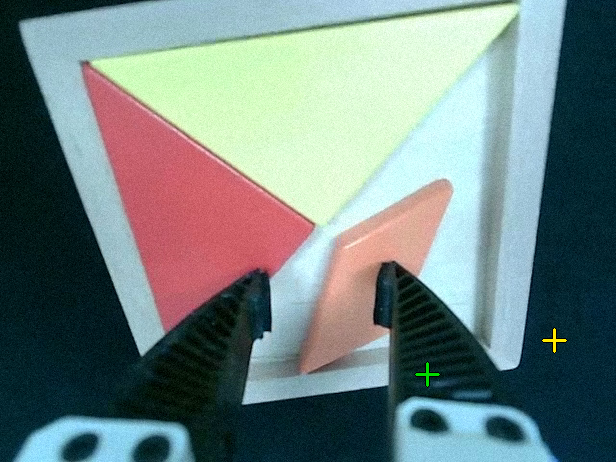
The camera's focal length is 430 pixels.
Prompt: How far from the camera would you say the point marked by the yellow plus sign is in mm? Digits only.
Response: 156

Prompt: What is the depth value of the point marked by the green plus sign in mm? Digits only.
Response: 88

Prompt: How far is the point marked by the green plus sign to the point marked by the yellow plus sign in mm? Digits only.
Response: 93

